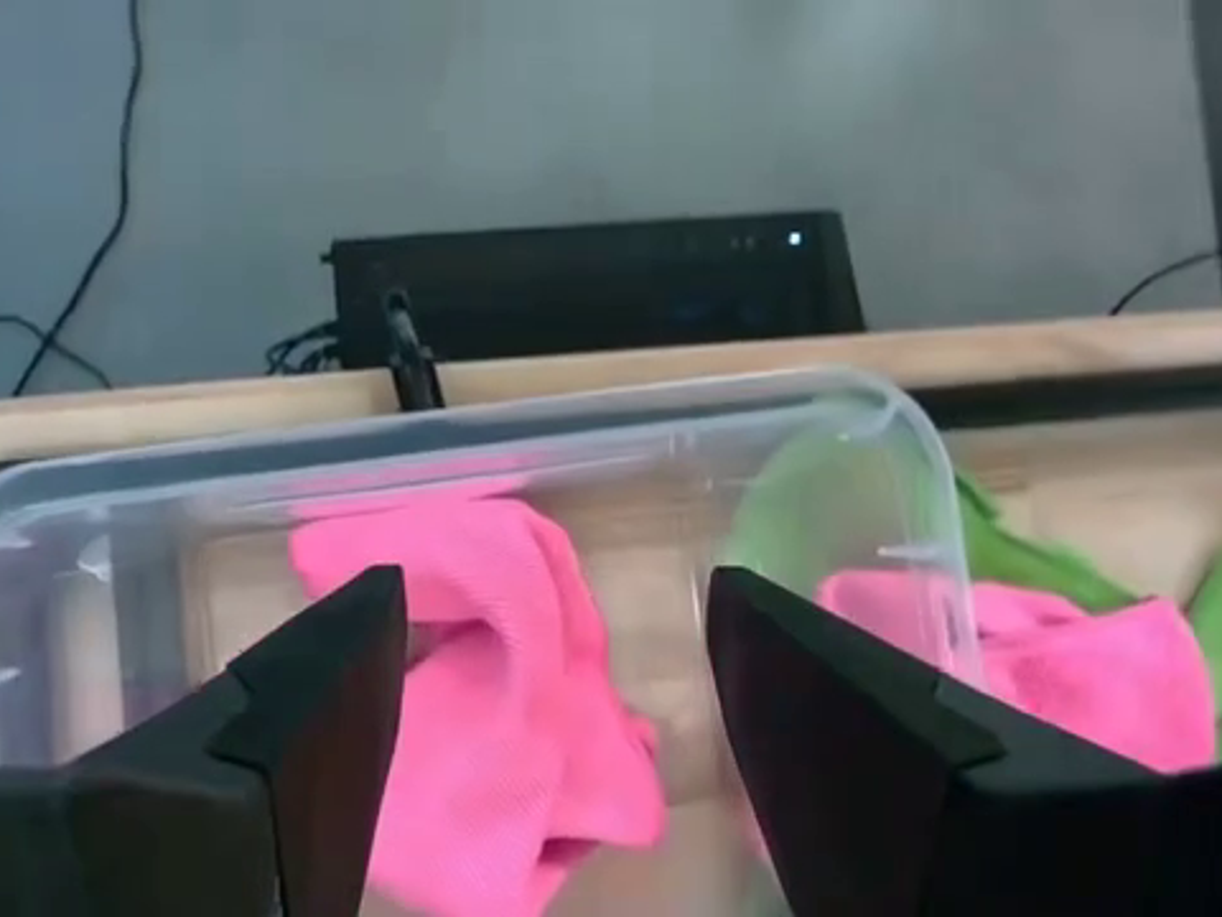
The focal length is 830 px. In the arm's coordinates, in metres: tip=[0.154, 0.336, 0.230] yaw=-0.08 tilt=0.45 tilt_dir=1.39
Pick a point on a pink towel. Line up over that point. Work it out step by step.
Pink towel: pixel (487, 648)
Where the gripper would land: (497, 571)
Offset right in the image ≈ -0.004 m
Offset up in the image ≈ -0.026 m
Image right, in the arm's axes = (cos(yaw), sin(yaw)) = (cos(-0.08), sin(-0.08)) = (0.997, -0.080)
Image up, in the arm's axes = (-sin(yaw), cos(yaw)) = (0.080, 0.997)
Move = offset right × image right + offset up × image up = -0.004 × (0.997, -0.080) + (-0.026) × (0.080, 0.997) = (-0.006, -0.026) m
New position = tip + move = (0.154, 0.336) + (-0.006, -0.026) = (0.148, 0.310) m
Distance to move = √((-0.006)² + (-0.026)²) = 0.027 m
Already lined up (within 0.02 m)? 0.027 ≥ 0.02, so no
